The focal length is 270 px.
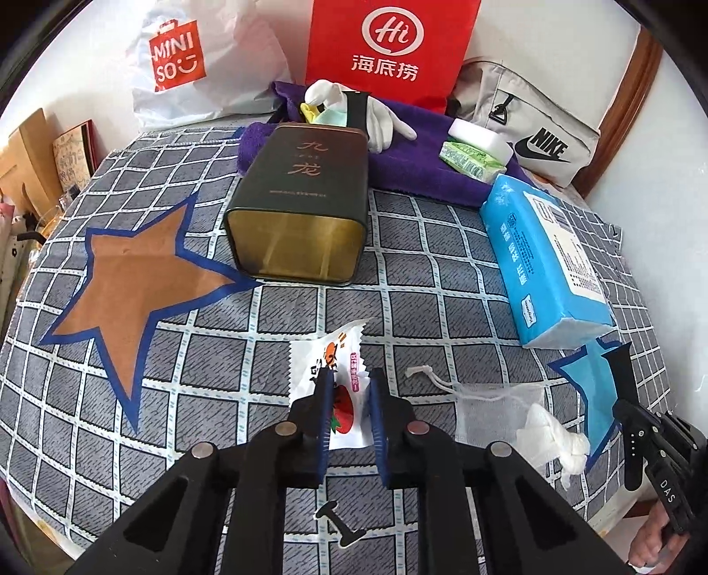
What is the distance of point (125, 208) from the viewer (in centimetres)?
18.7

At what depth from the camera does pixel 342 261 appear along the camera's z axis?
0.535ft

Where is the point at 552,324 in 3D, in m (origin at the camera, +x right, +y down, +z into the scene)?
(0.139, 0.012, 0.149)

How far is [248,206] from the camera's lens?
12.7 centimetres

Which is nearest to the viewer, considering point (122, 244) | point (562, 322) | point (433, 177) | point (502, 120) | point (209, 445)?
point (209, 445)

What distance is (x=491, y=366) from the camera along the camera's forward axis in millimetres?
170

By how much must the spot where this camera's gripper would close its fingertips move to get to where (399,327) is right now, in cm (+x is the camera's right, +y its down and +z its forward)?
(3.3, -2.1, 4.4)

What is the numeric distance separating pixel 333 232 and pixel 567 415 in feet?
0.749

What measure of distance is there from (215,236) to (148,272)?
6.0 centimetres

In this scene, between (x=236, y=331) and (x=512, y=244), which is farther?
(x=512, y=244)

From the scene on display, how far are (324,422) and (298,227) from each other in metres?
0.099

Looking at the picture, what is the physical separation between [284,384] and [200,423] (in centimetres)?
5.4

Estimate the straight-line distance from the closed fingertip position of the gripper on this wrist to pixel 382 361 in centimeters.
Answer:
3.7

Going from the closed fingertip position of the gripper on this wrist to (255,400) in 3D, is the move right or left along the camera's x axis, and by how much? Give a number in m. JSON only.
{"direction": "left", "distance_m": 0.051}

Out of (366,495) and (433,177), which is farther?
(433,177)

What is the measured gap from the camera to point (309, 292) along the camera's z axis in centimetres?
17.6

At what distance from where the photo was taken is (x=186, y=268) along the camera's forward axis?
169mm

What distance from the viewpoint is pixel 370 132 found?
0.807ft

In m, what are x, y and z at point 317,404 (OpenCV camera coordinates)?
(-0.011, 0.034, 0.090)

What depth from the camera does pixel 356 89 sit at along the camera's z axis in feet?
1.023

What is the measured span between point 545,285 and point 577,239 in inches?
3.95

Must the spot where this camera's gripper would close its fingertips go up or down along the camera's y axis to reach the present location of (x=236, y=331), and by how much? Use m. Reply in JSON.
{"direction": "up", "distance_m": 0.020}

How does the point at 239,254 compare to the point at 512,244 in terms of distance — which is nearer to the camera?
the point at 239,254

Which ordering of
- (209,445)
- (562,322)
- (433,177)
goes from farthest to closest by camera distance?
(433,177), (562,322), (209,445)

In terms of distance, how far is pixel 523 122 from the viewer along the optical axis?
1.010 feet

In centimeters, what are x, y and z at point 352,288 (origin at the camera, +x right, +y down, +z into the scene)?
(0.2, -1.3, 18.4)

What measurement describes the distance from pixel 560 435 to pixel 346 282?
0.194 m
